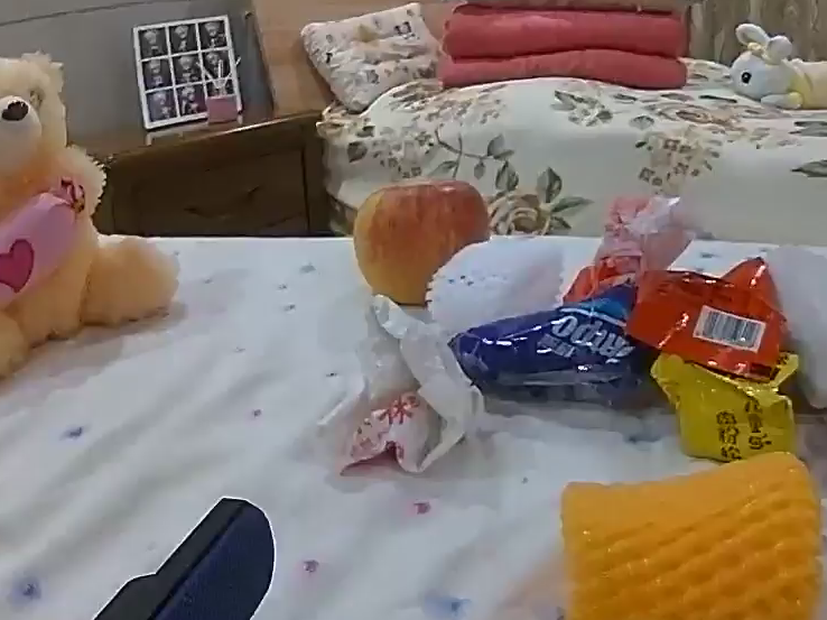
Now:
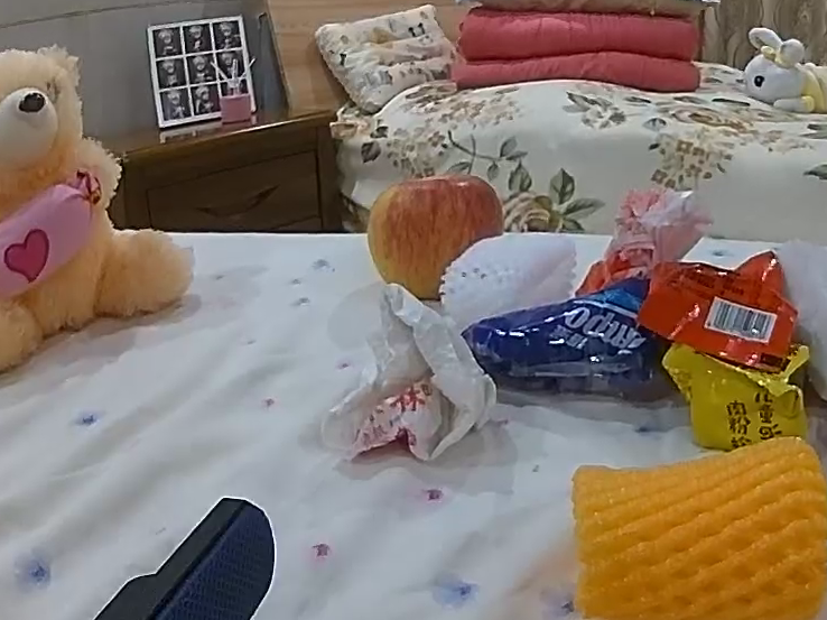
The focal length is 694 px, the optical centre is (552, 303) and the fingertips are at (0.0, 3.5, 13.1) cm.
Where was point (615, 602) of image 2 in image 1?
out of view
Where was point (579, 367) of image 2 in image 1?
[568, 376]
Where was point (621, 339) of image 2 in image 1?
[609, 348]
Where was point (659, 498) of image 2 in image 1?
[649, 515]
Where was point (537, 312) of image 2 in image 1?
[525, 320]
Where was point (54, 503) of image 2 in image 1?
[43, 520]
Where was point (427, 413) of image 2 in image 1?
[415, 425]
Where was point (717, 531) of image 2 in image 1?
[707, 549]
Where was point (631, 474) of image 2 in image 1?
[620, 490]
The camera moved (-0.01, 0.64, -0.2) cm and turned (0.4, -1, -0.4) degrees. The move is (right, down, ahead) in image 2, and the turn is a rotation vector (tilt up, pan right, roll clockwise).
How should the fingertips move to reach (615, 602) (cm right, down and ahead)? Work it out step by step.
In image 1: out of view, so can't triangulate
Depth ≈ 18.0 cm
Right of the camera ≈ 1.8 cm
Down from the camera ≈ 8.3 cm
From the fingertips = (right, down, depth) − fingertips = (1.8, 8.3, 18.0) − (0.0, 3.5, 13.1) = (1.8, 4.8, 4.9) cm
Would the fingertips close on that exact spot? no
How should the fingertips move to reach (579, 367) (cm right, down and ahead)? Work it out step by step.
In image 1: (568, 376)
Lens distortion: too large to triangulate
Depth ≈ 32.4 cm
Right of the camera = (x − centre x) × depth ÷ focal length = (579 − 552) × 32.4 ÷ 694 = 1.3 cm
Down from the camera = (y − centre y) × depth ÷ focal length = (367 − 303) × 32.4 ÷ 694 = 3.0 cm
From the fingertips = (right, down, depth) − fingertips = (1.3, 3.0, 32.4) − (0.0, 3.5, 13.1) = (1.3, -0.5, 19.3) cm
Would the fingertips close on that exact spot? no
